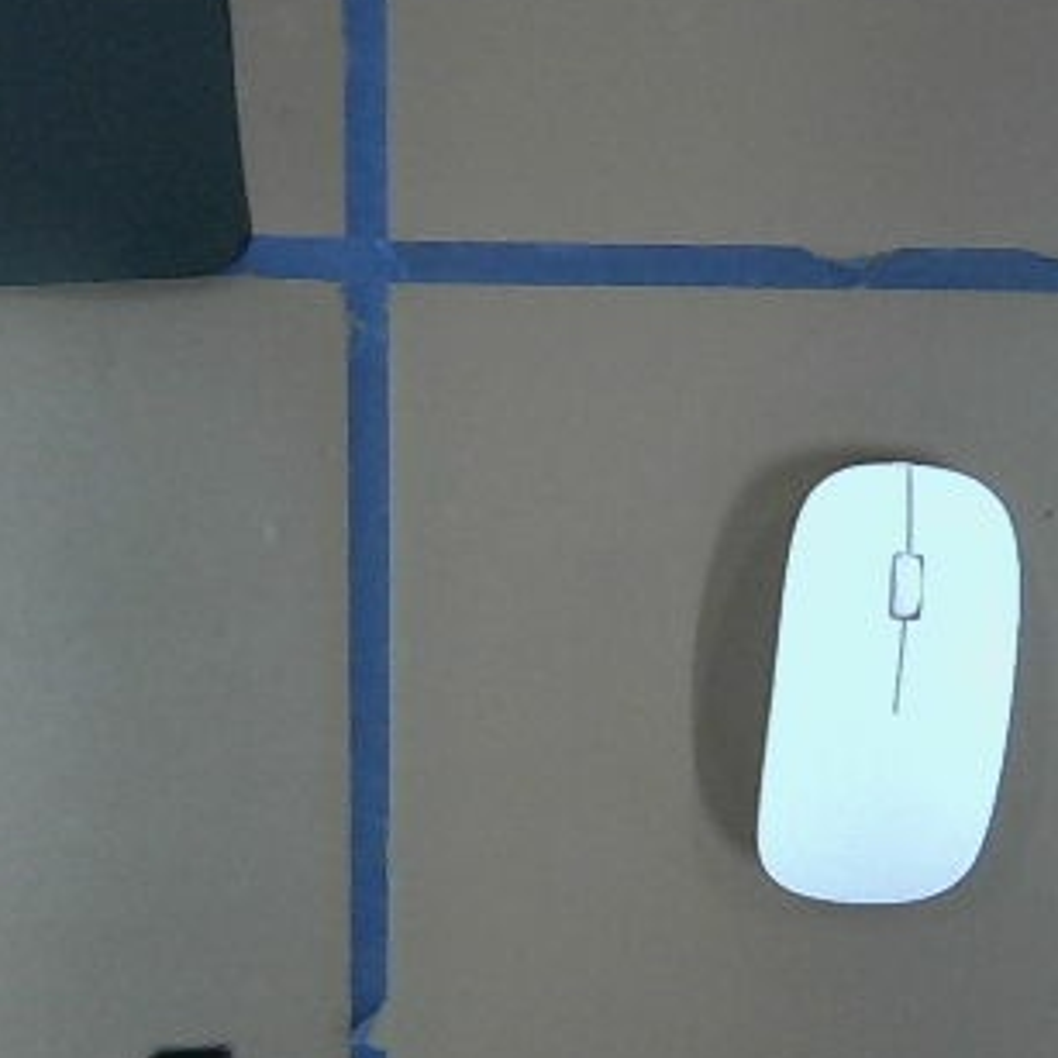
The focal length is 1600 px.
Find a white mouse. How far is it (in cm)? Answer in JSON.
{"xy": [901, 594], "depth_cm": 37.9}
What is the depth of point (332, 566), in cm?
39.3
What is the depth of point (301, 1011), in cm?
41.9
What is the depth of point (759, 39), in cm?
36.9
